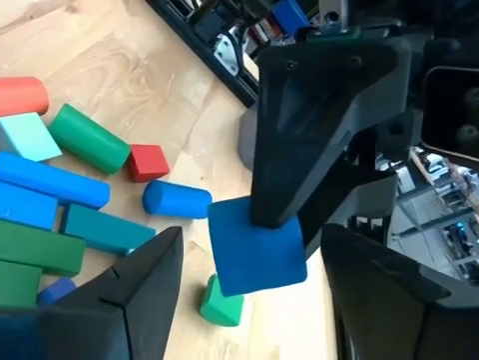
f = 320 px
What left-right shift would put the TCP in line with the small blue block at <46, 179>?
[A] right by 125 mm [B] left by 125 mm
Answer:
B
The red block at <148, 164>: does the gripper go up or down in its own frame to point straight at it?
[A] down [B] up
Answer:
A
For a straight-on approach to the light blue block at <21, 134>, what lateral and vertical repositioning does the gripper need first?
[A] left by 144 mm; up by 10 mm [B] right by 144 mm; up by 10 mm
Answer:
A
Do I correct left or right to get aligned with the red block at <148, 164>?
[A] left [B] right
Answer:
A
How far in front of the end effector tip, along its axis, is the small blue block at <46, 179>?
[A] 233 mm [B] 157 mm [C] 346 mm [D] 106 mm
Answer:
D
